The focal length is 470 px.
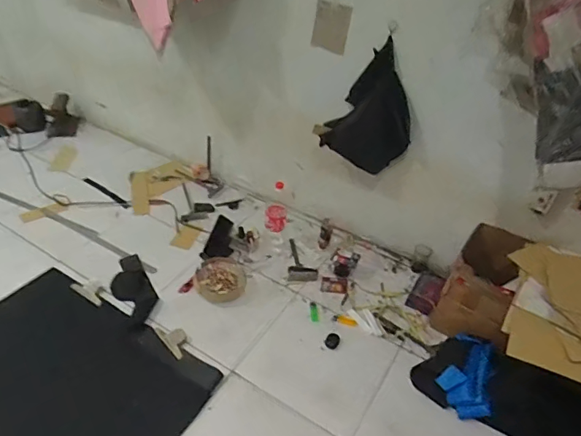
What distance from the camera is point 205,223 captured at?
1923mm

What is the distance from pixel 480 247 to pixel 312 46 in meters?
0.851

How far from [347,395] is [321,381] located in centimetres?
8.9

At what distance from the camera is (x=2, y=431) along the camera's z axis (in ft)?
4.314

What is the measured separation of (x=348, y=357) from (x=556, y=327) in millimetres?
589

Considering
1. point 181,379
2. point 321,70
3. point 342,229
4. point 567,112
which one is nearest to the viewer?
point 567,112

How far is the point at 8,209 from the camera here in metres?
1.806

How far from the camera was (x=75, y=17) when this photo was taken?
6.181 feet

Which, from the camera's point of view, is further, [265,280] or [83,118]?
[83,118]

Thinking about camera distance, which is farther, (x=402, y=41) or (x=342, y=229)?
(x=342, y=229)

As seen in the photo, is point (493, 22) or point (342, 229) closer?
point (493, 22)

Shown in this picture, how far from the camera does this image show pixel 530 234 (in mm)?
1628

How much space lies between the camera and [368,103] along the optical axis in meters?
1.541

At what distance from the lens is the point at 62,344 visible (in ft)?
4.760

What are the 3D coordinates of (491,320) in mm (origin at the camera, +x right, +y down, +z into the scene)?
(581, 296, 1396)

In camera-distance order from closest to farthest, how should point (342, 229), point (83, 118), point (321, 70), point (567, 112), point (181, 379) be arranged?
1. point (567, 112)
2. point (181, 379)
3. point (321, 70)
4. point (342, 229)
5. point (83, 118)

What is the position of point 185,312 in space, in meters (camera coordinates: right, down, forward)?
(-0.351, 0.316, 1.568)

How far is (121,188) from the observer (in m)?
2.054

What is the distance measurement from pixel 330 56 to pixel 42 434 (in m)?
1.440

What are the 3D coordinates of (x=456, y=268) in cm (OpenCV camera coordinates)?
(51.4, 15.6, 149.6)

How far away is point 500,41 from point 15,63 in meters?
2.226

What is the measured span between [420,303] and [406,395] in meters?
0.321

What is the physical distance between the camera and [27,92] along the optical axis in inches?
95.29
